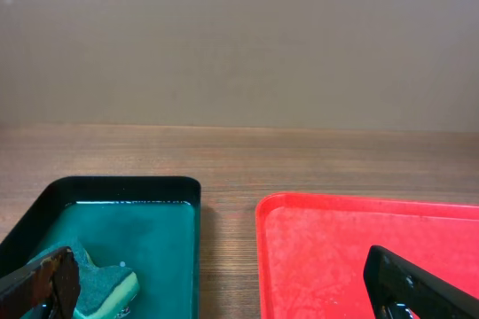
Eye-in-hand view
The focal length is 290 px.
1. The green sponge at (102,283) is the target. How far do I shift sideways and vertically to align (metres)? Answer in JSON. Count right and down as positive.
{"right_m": -0.099, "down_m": 0.124}
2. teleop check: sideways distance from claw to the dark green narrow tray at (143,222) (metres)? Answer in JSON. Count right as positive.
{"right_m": -0.094}
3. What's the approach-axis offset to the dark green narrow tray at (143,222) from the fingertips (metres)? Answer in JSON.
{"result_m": 0.206}
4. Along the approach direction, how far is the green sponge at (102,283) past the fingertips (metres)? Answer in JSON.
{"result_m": 0.097}
